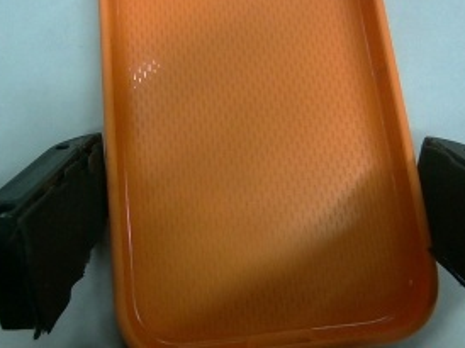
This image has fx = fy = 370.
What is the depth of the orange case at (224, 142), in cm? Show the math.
True size ≈ 7.0 cm
Edges: (108, 148), (408, 134)
Size in the image = √((408 − 108)² + (148 − 134)²) = 300 px
Distance from the camera = focal length × true size / size in the image = 370 × 7.0 / 300 = 8.6 cm
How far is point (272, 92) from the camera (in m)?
0.093
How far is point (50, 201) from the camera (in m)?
0.065
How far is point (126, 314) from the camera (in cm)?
7.7
